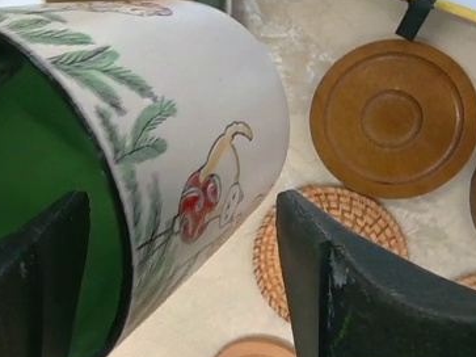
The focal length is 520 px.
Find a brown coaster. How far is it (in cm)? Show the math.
Pixel: (394, 106)
Endpoints: (396, 41), (396, 197)
Span in pixels = 197 - 41 = 156 px
Actual span: about 10.6 cm
Depth = focal length * actual span / span in pixels = 520 * 10.6 / 156 = 35.3 cm
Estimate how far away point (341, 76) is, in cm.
36.1
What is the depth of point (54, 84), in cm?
11.1
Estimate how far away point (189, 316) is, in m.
0.402
